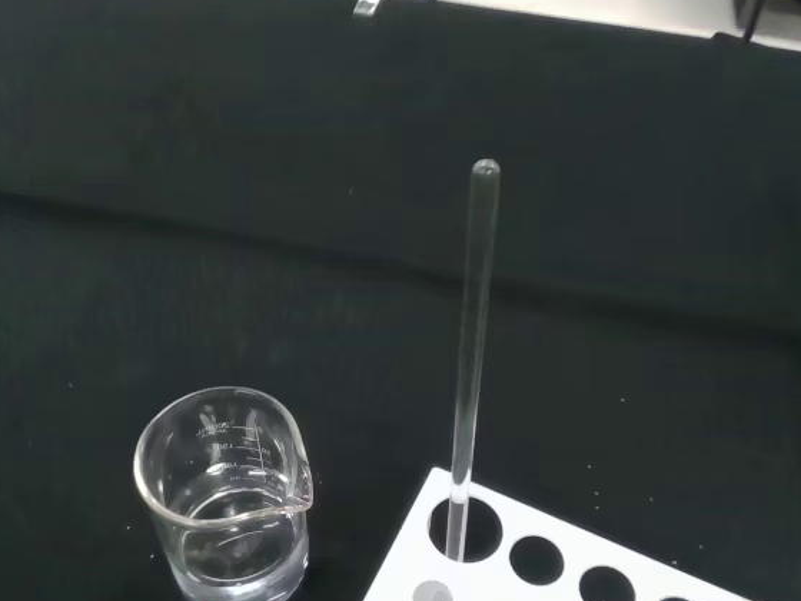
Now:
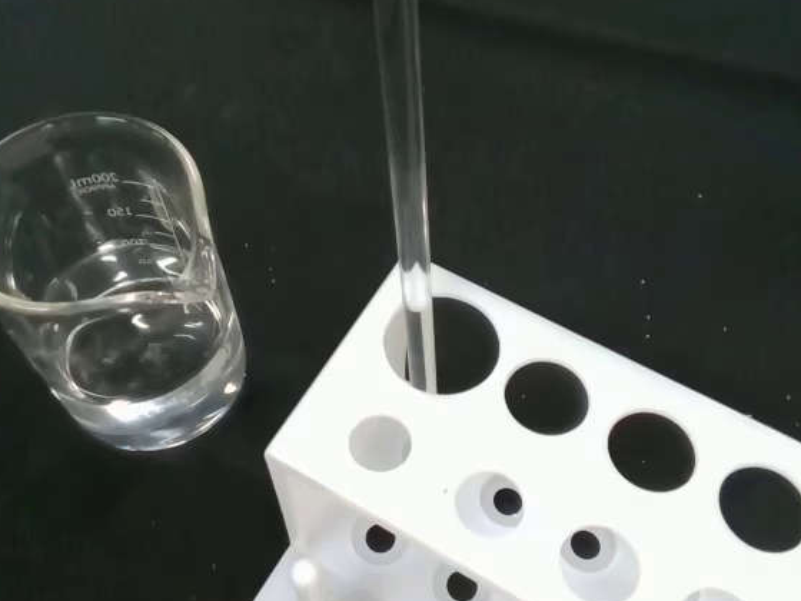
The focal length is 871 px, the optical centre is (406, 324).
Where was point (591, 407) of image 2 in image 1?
[565, 564]
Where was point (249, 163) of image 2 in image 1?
[293, 394]
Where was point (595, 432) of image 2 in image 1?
[570, 581]
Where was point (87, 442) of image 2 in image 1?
out of view
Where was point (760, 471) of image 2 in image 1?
[676, 600]
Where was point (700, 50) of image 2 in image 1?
[612, 291]
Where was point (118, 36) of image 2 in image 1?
[184, 303]
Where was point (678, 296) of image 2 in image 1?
[616, 477]
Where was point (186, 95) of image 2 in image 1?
[240, 345]
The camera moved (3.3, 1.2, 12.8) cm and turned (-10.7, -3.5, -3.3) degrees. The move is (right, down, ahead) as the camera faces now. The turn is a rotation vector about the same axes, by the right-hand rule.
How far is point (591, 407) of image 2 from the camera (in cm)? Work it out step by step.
In image 1: (565, 564)
Lens distortion: small
Corrected for the turn = (565, 564) rotated by (10.7, 3.5, 3.3) degrees = (605, 408)
Shift in x = 605 - 591 = 14 px
Pixels from centre = 605 - 406 = 199 px
Depth = (focal length · move right - pixels from centre · move ahead) / shift = (871 · 3.3 - 199 · 12.8) / 14 = (2874.3 - 2547.2) / 14 = 327.1 / 14 = 23.4 cm
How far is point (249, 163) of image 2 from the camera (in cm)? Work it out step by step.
In image 1: (293, 394)
Lens distortion: small
Corrected for the turn = (293, 394) rotated by (10.7, 3.5, 3.3) degrees = (347, 226)
Shift in x = 347 - 249 = 98 px
Pixels from centre = 347 - 406 = -59 px
Depth = (focal length · move right - pixels from centre · move ahead) / shift = (871 · 3.3 - (-59) · 12.8) / 98 = (2874.3 - (-755.2)) / 98 = 3629.5 / 98 = 37.0 cm
